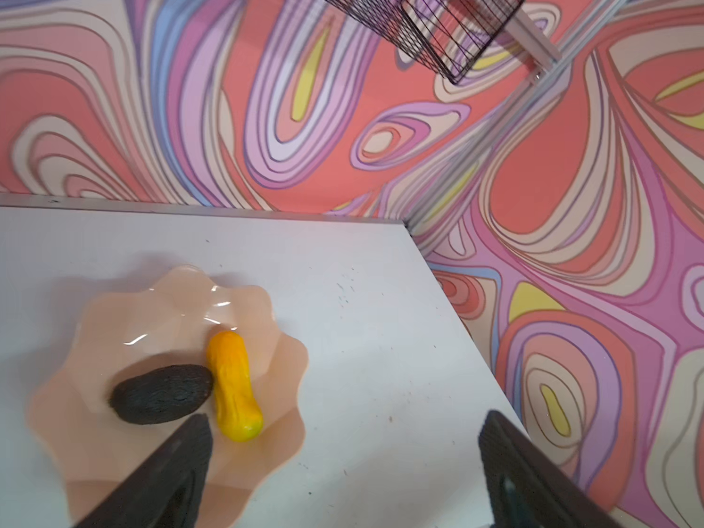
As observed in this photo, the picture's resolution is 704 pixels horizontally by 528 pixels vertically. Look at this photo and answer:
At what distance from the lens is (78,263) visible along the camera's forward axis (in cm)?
38.1

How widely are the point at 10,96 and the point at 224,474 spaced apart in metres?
0.447

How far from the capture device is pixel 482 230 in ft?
2.530

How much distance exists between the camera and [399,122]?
0.622 meters

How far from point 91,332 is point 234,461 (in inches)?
7.47

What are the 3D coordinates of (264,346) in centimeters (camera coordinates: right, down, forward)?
(-11.6, 10.1, 41.8)

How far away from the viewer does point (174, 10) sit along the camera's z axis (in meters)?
0.338

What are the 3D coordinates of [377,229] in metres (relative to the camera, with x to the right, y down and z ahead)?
(0.063, -0.081, 0.788)

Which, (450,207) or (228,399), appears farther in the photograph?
(450,207)

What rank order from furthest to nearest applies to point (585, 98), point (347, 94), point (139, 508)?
1. point (585, 98)
2. point (347, 94)
3. point (139, 508)

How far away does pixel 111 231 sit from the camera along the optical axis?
0.425 metres

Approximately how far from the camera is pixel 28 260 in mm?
354

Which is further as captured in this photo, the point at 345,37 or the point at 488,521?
the point at 488,521

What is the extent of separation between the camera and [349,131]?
583mm

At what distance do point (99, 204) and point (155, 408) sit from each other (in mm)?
310

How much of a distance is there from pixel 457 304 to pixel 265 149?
0.590m

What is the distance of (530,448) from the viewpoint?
0.080 metres

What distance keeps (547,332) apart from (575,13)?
1.865 ft

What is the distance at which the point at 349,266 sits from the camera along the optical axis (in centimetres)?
65.5

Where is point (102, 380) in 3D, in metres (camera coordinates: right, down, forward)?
(-0.251, 0.109, 0.312)

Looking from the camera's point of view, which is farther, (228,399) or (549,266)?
(549,266)

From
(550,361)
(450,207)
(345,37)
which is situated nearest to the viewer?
(345,37)

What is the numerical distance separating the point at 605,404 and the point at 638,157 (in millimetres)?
417
